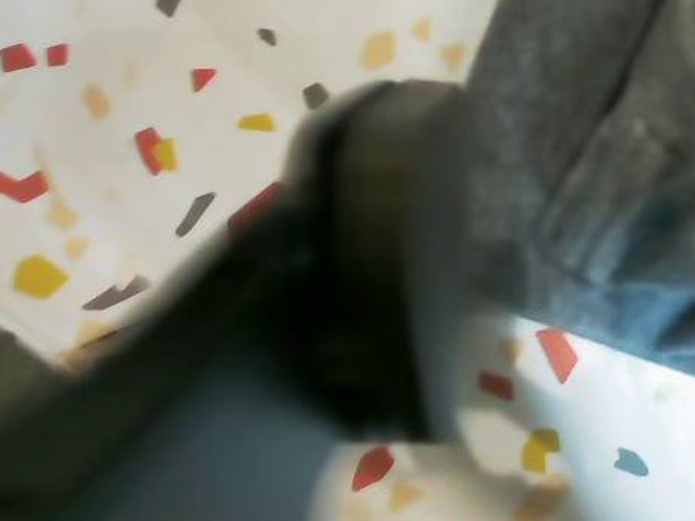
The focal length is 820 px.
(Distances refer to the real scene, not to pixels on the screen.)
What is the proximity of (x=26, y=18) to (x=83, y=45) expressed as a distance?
0.061ft

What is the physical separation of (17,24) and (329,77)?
3.51 inches

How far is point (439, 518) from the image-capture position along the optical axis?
0.213m

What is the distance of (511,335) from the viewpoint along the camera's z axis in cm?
20.2

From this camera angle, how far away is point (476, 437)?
0.208m

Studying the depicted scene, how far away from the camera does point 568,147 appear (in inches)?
7.22

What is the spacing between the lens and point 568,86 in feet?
0.598

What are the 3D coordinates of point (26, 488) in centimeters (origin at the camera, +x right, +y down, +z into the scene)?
(-2.0, 1.5, 6.5)

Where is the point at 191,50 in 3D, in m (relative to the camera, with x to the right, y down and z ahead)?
(-0.038, -0.054, 0.228)

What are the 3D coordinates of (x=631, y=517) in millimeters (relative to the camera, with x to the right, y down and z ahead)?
(68, 63, 194)

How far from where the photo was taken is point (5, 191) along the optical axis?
254mm

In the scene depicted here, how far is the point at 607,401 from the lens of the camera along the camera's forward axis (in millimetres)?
194

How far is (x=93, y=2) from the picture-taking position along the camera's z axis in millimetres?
238

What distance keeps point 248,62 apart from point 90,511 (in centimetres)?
17.3

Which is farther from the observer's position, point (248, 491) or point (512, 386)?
point (512, 386)

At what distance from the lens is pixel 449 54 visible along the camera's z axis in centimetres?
20.0

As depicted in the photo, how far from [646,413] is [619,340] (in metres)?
0.020

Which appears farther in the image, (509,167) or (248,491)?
(509,167)

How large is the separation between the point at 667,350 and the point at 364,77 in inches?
3.92

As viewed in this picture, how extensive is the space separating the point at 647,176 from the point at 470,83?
0.165 ft
